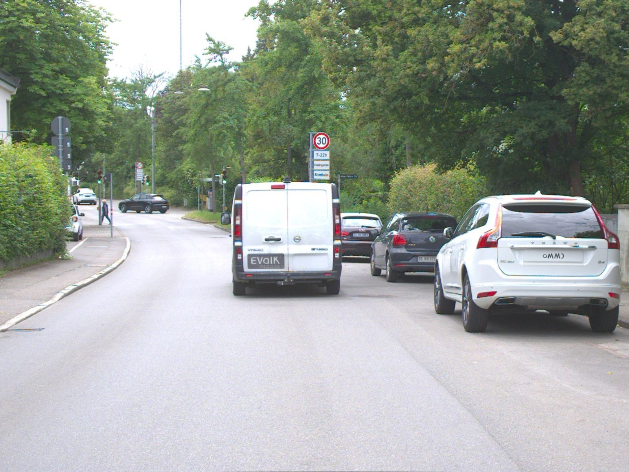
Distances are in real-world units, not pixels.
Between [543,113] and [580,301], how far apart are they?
12.3m

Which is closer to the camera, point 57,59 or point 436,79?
point 436,79

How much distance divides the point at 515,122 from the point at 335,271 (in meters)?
7.52

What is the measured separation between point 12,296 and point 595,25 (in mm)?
11612

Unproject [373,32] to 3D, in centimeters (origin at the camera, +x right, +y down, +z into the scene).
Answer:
(134, -458, 3050)

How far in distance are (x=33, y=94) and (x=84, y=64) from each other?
2.93 metres

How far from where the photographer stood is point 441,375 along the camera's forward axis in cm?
1234

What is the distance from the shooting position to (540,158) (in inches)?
1224

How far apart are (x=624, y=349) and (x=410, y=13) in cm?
1555

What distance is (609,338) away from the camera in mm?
15598

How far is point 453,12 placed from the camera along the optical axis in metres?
27.9

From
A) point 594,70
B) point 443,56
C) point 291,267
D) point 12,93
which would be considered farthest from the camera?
point 12,93

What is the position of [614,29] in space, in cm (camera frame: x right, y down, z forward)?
(539, -369, 2416)

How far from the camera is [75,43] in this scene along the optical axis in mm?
65152

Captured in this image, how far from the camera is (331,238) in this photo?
22.0 meters

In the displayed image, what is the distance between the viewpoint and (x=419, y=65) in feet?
90.0

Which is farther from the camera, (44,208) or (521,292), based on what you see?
(44,208)

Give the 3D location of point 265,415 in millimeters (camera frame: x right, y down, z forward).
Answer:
(-368, 1325, 10010)

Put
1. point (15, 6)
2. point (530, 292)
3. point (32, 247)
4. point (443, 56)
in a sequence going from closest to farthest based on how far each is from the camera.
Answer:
1. point (530, 292)
2. point (443, 56)
3. point (32, 247)
4. point (15, 6)

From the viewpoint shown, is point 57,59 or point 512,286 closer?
point 512,286

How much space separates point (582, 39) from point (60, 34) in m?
39.4

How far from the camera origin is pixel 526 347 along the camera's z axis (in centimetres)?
1472

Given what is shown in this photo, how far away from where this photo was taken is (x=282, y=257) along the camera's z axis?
71.8ft
